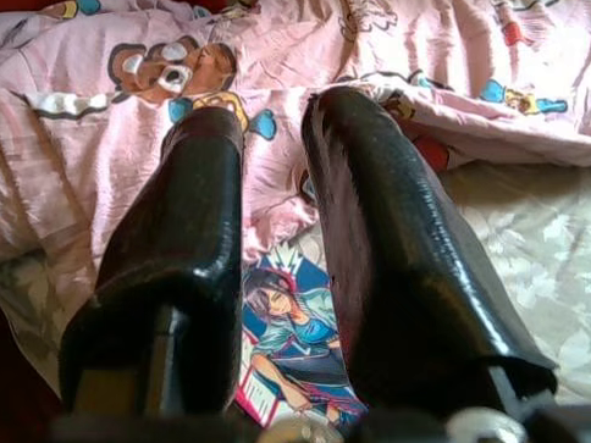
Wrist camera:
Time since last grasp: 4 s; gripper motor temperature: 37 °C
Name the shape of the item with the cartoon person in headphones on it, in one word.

Rectangular

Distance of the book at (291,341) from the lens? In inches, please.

Looks like 17.8 in.

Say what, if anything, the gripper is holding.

Nothing between the fingers

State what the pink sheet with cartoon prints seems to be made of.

It seems to be made of fabric.

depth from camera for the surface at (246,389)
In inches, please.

Roughly 16.6 in.

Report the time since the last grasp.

4 s

